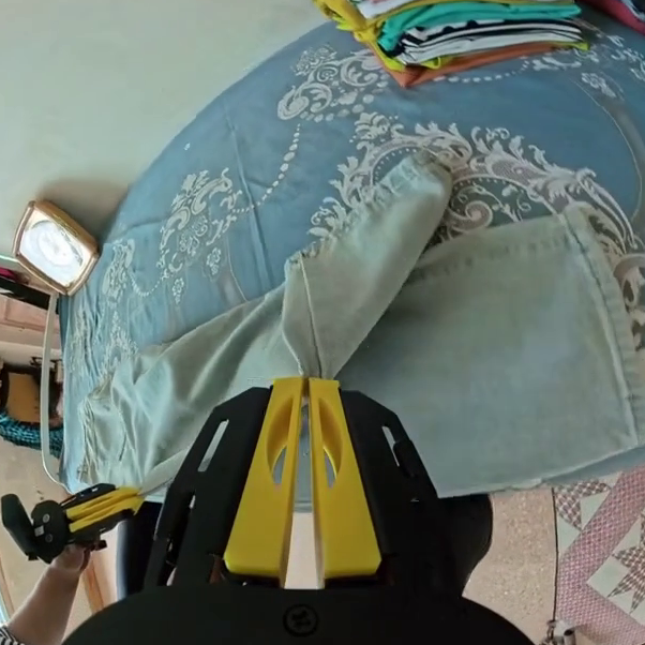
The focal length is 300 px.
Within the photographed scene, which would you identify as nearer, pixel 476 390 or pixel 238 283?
pixel 476 390

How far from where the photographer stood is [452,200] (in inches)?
12.80

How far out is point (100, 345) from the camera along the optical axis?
2.619 feet

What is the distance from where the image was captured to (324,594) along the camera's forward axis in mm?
40

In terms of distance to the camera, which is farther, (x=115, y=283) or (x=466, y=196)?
(x=115, y=283)

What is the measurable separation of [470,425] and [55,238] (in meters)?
1.429

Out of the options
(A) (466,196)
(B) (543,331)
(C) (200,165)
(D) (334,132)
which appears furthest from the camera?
(C) (200,165)

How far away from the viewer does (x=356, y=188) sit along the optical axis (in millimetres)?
404

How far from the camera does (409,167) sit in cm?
35.2

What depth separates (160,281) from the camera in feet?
2.099

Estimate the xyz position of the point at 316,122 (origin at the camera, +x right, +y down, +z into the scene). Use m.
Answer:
(-0.006, -0.361, 0.493)

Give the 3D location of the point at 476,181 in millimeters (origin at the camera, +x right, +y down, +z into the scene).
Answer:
(177, -171, 317)

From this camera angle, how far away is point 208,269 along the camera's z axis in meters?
0.537

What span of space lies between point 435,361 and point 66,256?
1388 millimetres

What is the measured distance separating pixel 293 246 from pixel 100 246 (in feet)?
3.324

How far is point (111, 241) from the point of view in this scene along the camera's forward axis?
92.6 cm

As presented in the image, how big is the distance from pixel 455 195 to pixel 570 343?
0.667ft

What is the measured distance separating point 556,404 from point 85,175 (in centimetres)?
133.5

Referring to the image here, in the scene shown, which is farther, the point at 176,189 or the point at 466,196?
the point at 176,189

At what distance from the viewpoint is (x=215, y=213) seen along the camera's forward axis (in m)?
0.579

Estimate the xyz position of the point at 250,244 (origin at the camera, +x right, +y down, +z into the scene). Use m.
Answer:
(-0.116, -0.130, 0.489)

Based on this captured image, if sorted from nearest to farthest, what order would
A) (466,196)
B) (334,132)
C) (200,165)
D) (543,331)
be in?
(543,331) → (466,196) → (334,132) → (200,165)

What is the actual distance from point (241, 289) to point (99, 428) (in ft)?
1.948
